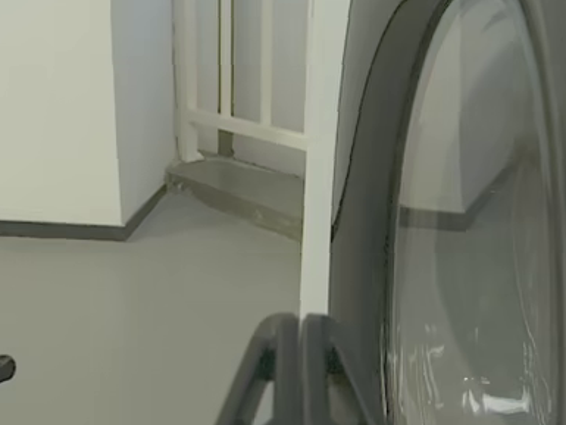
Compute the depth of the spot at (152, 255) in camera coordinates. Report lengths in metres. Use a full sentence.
From where the picture was taken, the spot at (152, 255) is about 1.532 metres away.
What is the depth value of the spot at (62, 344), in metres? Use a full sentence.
Relative to the camera, the spot at (62, 344) sits at a depth of 1.198 metres.
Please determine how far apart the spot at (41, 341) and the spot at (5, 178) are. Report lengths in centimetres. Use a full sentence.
distance from the spot at (41, 341) to the spot at (5, 178) is roughly 57.1 centimetres
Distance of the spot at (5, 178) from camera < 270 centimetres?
Yes.
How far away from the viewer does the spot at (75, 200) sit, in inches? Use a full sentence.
The camera is separated from the spot at (75, 200) by 65.3 inches.
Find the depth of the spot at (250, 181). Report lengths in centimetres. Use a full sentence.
From the viewpoint of this photo, the spot at (250, 181) is 168.5 centimetres away.
